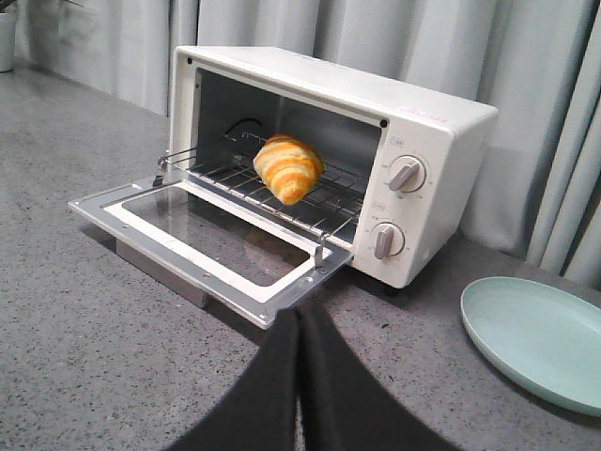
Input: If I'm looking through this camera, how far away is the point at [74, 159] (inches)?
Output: ~28 in
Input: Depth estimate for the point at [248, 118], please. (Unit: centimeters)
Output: ~70 cm
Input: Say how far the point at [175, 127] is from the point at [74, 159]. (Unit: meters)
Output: ~0.20 m
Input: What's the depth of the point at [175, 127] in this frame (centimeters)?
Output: ~61 cm
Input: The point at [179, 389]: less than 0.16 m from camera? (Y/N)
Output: N
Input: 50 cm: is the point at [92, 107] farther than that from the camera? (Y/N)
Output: Y
